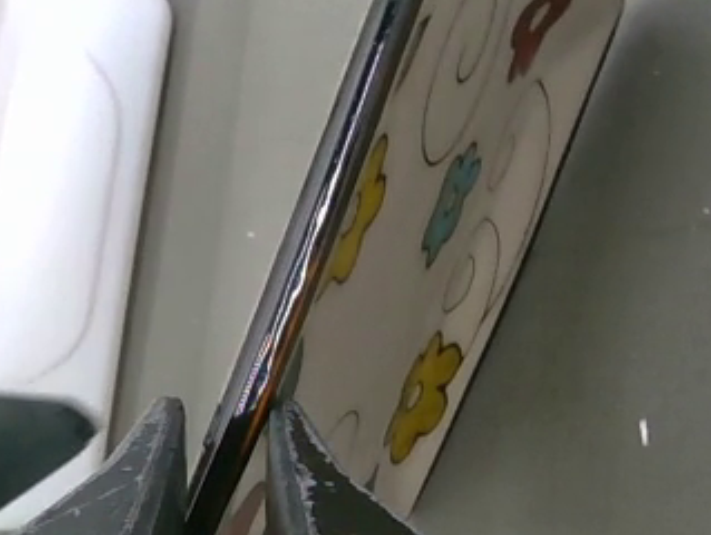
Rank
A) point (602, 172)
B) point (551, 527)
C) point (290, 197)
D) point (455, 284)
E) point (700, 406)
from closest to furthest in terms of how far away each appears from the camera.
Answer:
point (455, 284) → point (700, 406) → point (551, 527) → point (602, 172) → point (290, 197)

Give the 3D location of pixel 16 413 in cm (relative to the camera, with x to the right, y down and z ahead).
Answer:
(-8.9, 3.8, 21.9)

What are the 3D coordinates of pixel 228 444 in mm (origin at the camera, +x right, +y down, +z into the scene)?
(-20, 28, 134)

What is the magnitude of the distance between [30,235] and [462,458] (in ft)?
0.964

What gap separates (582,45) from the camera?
0.272 m

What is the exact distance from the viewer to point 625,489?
0.281 metres

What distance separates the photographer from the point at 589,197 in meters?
0.320

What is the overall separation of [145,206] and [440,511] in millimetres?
324

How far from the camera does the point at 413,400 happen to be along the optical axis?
0.250m

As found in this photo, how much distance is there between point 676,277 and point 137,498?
231 mm

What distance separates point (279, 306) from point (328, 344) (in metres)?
0.031

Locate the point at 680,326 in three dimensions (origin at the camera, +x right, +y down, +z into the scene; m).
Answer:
(0.100, 0.019, 0.283)

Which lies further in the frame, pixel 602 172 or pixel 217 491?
pixel 602 172

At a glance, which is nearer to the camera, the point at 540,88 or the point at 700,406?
the point at 540,88

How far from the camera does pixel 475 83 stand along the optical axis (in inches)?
7.79

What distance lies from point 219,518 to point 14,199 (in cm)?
39.8

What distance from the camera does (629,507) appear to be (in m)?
0.278

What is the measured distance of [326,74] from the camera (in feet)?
1.504

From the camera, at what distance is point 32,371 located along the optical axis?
48.4cm

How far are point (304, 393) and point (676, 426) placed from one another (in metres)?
0.157

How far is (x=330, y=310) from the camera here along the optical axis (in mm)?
160

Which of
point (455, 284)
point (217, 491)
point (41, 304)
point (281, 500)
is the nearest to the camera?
point (281, 500)

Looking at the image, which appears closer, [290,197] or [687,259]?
[687,259]
